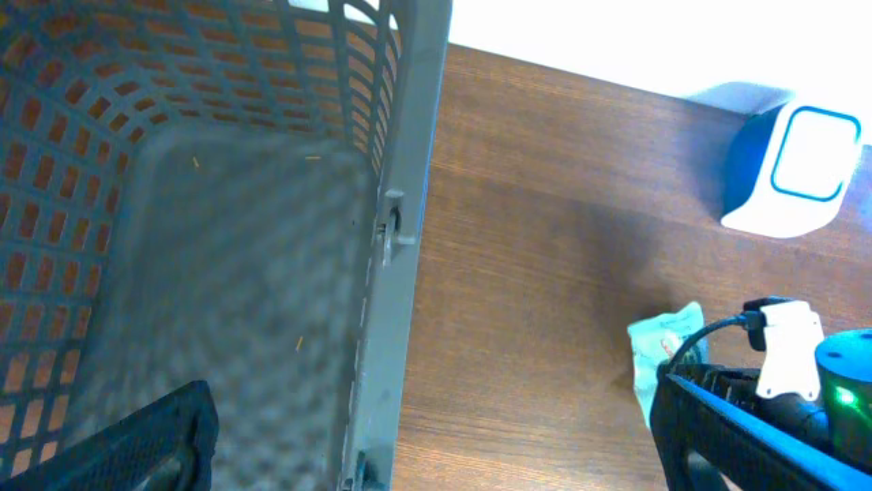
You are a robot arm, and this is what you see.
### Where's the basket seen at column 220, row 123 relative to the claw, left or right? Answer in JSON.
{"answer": "left"}

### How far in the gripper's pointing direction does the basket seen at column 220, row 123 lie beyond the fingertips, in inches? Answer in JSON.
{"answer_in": 14.8}

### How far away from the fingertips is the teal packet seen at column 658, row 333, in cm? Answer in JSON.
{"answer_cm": 41.5}

